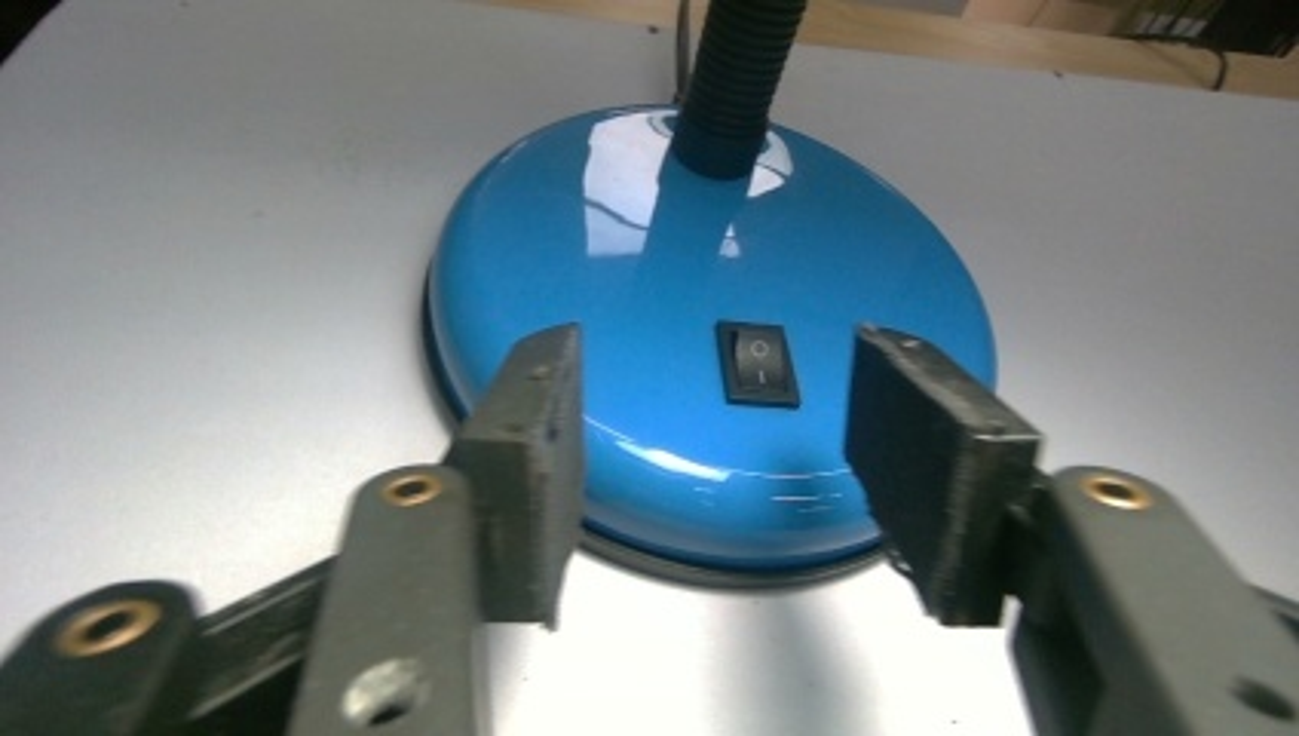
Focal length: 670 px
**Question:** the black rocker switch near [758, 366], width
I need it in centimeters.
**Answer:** 1.5 centimeters

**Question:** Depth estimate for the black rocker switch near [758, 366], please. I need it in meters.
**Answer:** 0.138 meters

